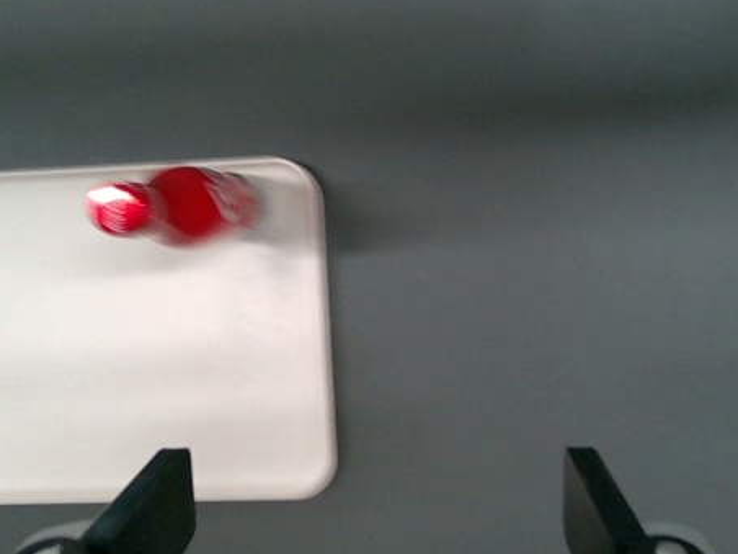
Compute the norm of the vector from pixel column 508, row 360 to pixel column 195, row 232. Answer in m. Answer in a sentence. Pixel column 508, row 360 and pixel column 195, row 232 sit about 0.247 meters from each other.
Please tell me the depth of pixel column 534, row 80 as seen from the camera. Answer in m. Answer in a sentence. Pixel column 534, row 80 appears at a camera distance of 0.456 meters.
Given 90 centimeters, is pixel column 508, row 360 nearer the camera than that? yep
